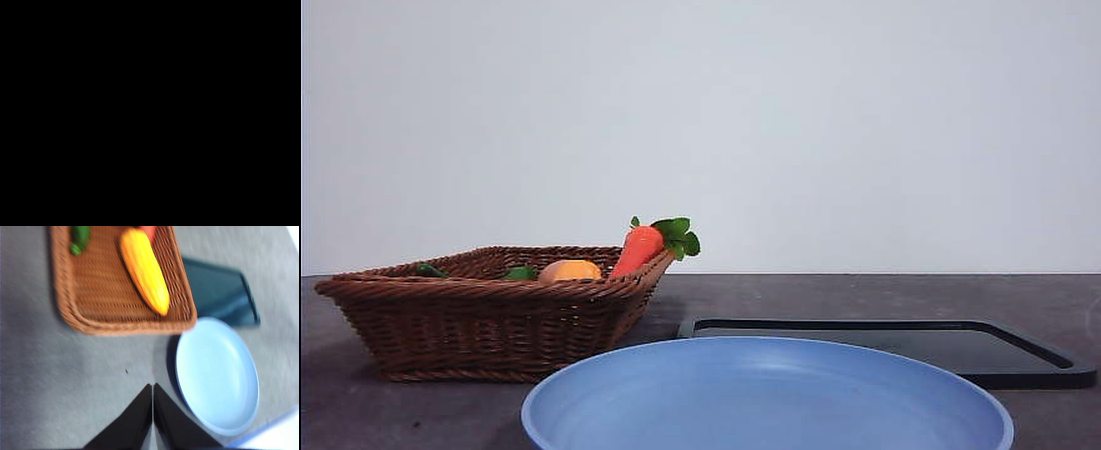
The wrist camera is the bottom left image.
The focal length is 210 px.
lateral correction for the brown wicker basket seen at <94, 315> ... Left
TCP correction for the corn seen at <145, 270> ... 1 cm to the left; 5 cm up
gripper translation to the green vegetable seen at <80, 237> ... 10 cm to the left; 10 cm up; 21 cm forward
